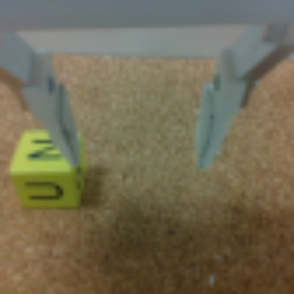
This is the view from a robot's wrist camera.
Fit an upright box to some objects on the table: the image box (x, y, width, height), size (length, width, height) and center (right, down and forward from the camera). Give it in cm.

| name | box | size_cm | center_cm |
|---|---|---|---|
| yellow letter cube | [10, 130, 78, 76] | [5.4, 5.0, 3.5] | [-6.7, 0.9, 23.4] |

